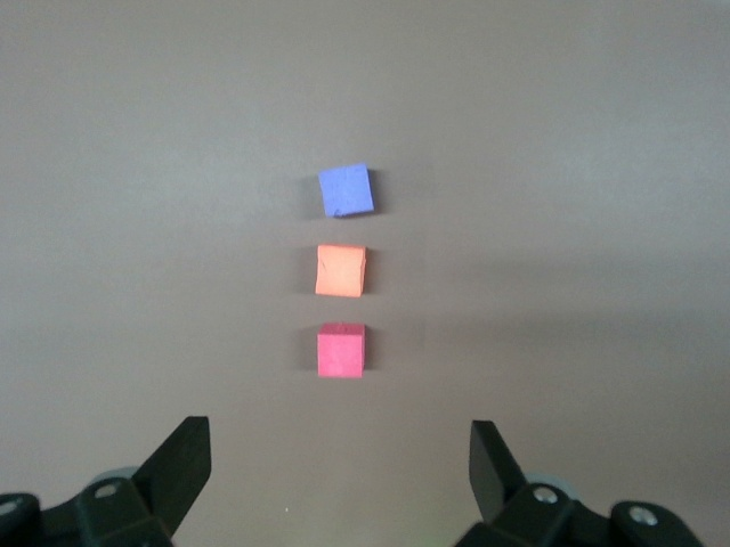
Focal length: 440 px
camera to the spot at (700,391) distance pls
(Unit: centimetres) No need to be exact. 64
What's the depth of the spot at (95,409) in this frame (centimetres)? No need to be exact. 68
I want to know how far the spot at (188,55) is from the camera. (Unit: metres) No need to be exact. 0.60
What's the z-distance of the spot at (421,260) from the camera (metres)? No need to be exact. 0.63
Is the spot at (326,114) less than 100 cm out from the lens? yes
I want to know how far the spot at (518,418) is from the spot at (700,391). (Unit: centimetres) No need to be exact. 26
